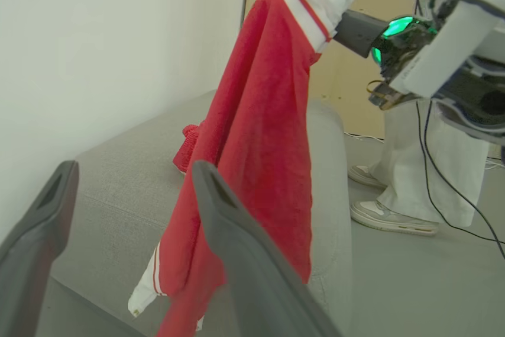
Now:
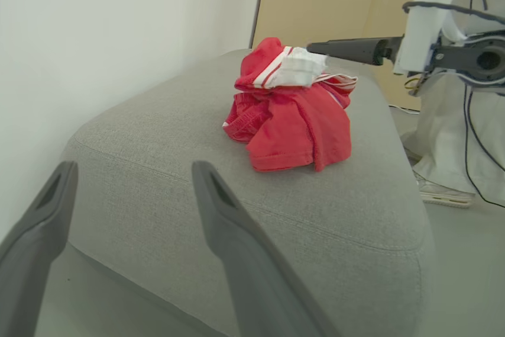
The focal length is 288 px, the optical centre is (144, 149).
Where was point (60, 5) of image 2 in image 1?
[42, 65]
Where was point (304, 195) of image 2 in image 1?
hidden
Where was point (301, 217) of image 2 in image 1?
hidden
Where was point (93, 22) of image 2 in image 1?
[72, 76]
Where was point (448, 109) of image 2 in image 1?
[402, 142]
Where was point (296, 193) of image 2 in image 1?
hidden
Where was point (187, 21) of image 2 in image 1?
[164, 67]
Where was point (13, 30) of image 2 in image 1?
[0, 88]
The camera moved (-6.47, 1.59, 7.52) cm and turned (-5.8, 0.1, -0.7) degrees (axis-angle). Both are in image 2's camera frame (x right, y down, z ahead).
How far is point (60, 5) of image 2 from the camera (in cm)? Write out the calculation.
Same point in image 1: (42, 65)
Lens distortion: small
Corrected for the turn = (42, 65) rotated by (5.8, -0.1, 0.7) degrees = (39, 31)
Parallax in y = 31 - 5 = 26 px
Pixels from centre = 31 - 149 = -118 px
Depth = (focal length · move down - pixels from centre · move ahead) / parallax = (288 · 1.59 - (-118) · 7.52) / 26 = (457.92 - (-887.36)) / 26 = 1345.28 / 26 = 51.7 cm
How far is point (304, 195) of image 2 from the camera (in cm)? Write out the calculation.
Same point in image 1: hidden, so can't triangulate
Estimated depth ≈ 32.7 cm
